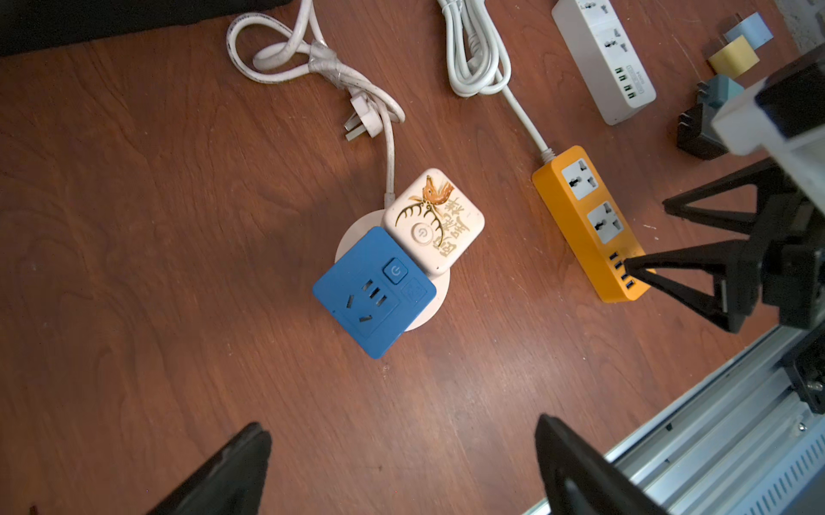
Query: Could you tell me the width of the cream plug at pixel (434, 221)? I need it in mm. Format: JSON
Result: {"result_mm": 56}
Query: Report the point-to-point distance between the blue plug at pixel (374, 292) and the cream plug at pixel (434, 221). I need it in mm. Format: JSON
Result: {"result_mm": 60}
